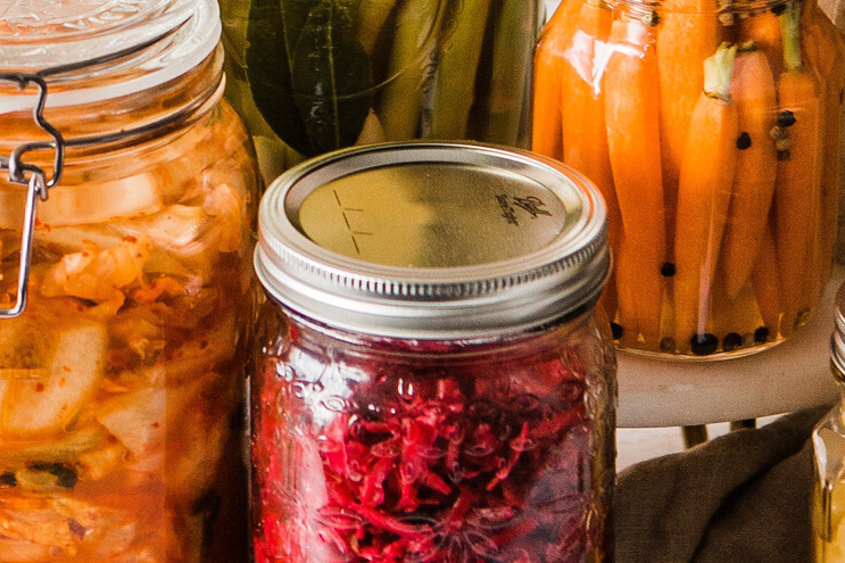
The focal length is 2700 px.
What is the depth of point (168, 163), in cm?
74.3
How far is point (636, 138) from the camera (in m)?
0.771
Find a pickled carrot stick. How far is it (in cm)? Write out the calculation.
Location: (635, 177)
Endpoints: (628, 14), (646, 346)
Span in pixels = sqrt((646 - 628)^2 + (346 - 14)^2) = 332 px
Physical span ≈ 9.5 cm
Distance = focal length * physical span / span in pixels = 2700 * 9.5 / 332 = 77.3 cm
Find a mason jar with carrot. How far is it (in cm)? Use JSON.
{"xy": [696, 93], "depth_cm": 76.1}
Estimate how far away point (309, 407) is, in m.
0.723
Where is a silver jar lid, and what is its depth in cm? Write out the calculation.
Location: (432, 239)
Endpoints: (264, 239), (605, 243)
Span in pixels = sqrt((605 - 264)^2 + (243 - 239)^2) = 341 px
Physical span ≈ 9.1 cm
Distance = focal length * physical span / span in pixels = 2700 * 9.1 / 341 = 72.1 cm
